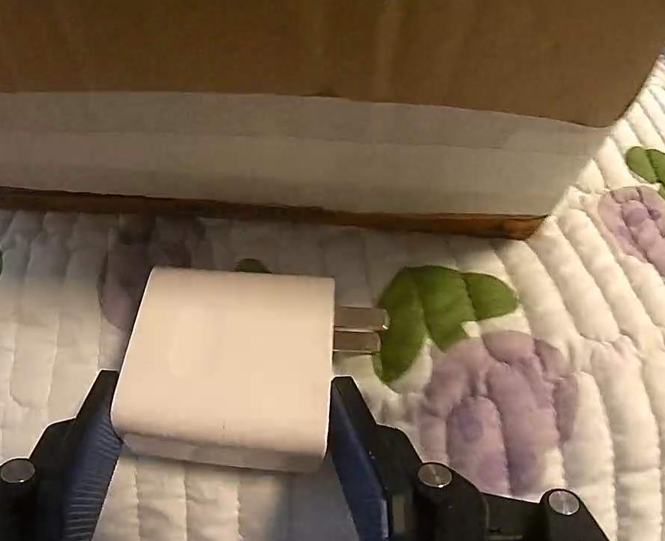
does the camera sit more than 20 cm from the spot at pixel (124,397)
Answer yes or no. -> no
Depth of the cardboard box at pixel (265,7) from the viewer (centimeters)? No need to be exact. -> 7 cm
Distance from camera: which is greater, the spot at pixel (594,127) or the spot at pixel (56,397)? -> the spot at pixel (56,397)
Depth comparison between the white plug adapter at pixel (231,368) and the spot at pixel (124,34): which is farther? -> the white plug adapter at pixel (231,368)
Is the spot at pixel (549,192) out past 5.4 cm from the camera? Answer yes or no. -> yes
Is it more than 30 cm from the camera to the spot at pixel (274,261)? Answer yes or no. -> no
Range to the spot at pixel (232,443) (centimeters)? No need to be exact. -> 10 cm
